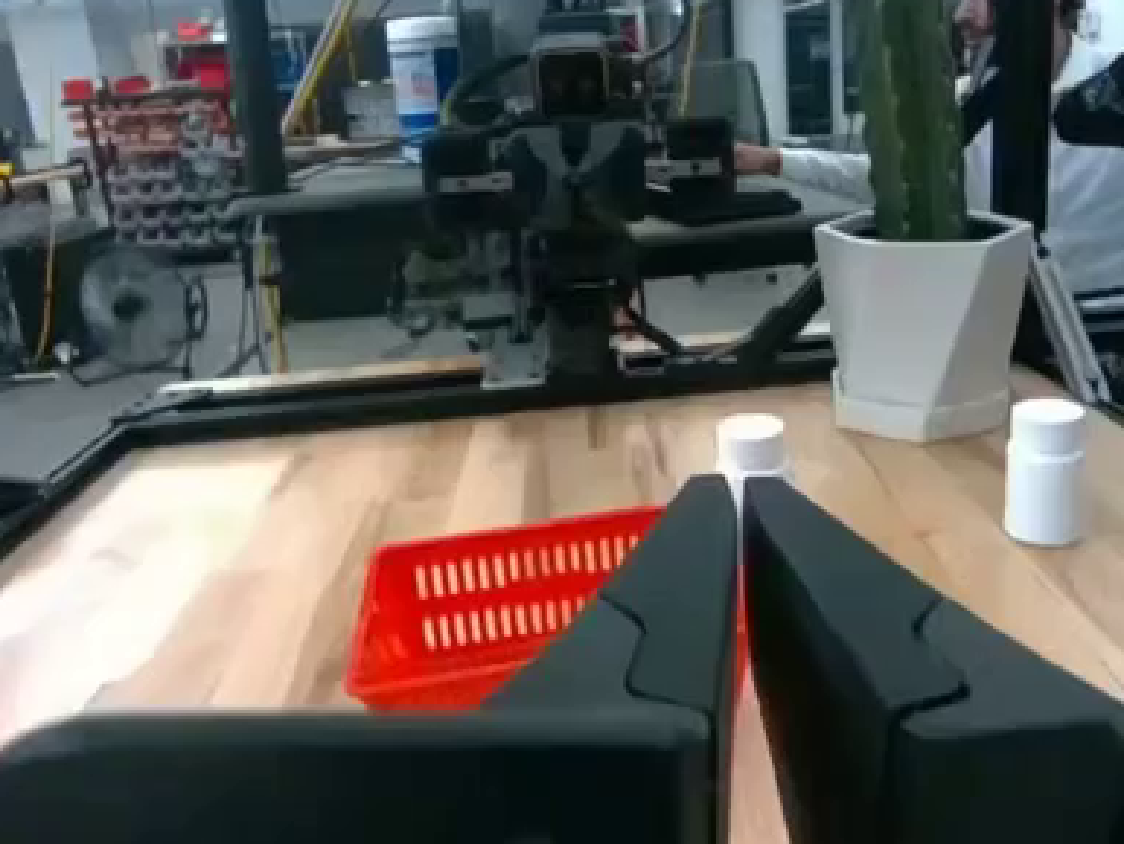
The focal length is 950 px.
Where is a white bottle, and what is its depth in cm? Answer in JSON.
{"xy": [1046, 417], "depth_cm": 47.7}
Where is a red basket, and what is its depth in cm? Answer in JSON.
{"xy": [473, 595], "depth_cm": 40.7}
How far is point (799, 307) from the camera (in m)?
0.75
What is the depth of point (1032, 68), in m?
0.70
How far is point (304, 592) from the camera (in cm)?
48.3
